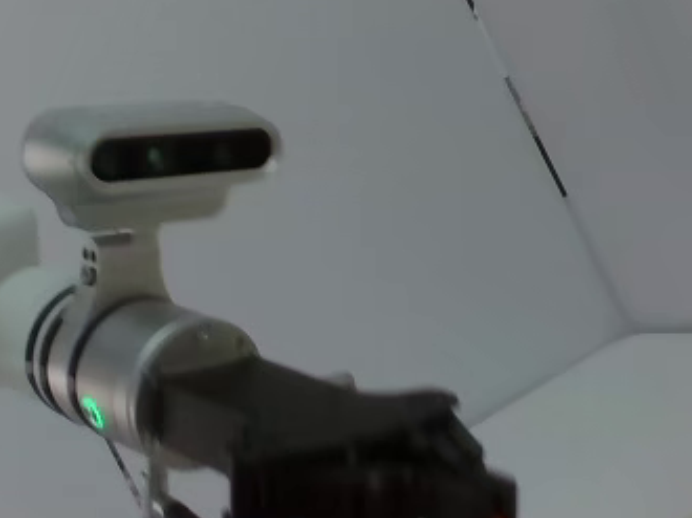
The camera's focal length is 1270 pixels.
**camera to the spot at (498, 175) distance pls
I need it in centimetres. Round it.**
about 101 centimetres

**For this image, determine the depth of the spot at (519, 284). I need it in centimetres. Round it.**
about 101 centimetres

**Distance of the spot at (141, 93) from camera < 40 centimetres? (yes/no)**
no

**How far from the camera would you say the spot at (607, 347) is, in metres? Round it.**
about 1.03 metres

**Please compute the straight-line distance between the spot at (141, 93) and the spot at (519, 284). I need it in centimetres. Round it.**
about 33 centimetres

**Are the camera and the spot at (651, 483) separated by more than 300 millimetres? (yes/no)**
yes

